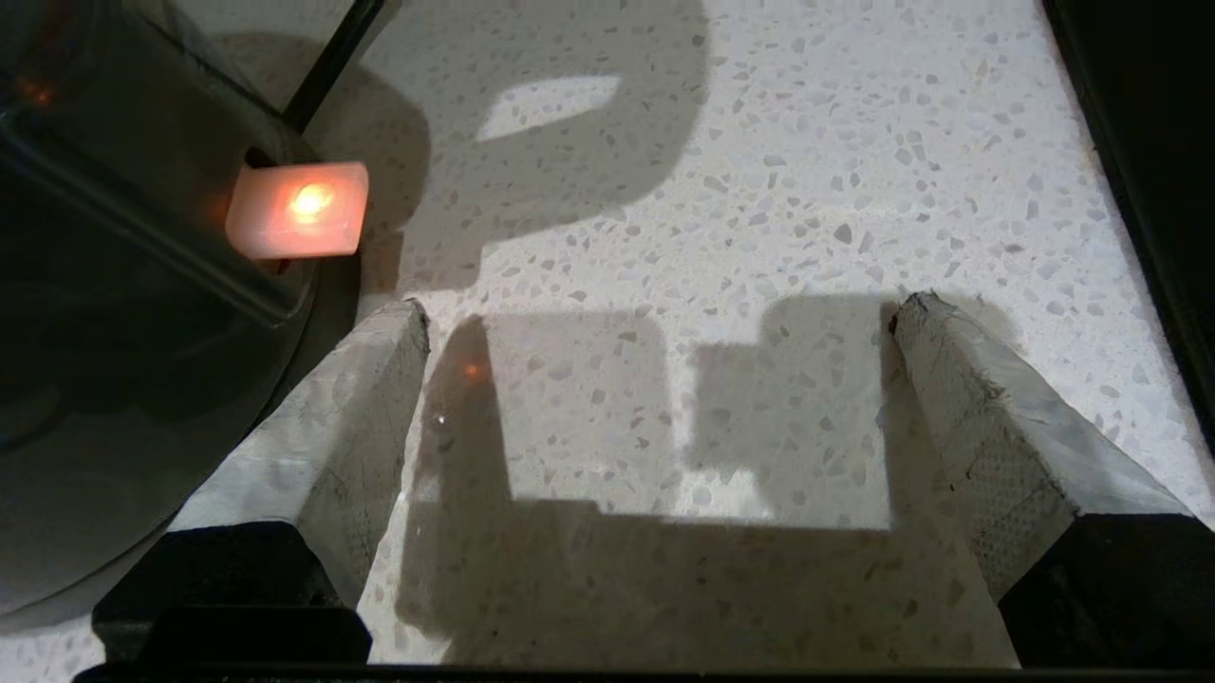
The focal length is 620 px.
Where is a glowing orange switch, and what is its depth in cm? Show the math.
Pixel: (297, 207)
Edge pixels: (227, 214), (365, 208)
Apparent span = √((365 - 227)² + (214 - 208)²) = 138 px
Actual span ≈ 2.4 cm
Distance from the camera = focal length · actual span / apparent span = 620 · 2.4 / 138 = 10.8 cm
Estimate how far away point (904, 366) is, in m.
0.124
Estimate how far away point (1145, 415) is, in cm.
11.3
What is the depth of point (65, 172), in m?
0.082
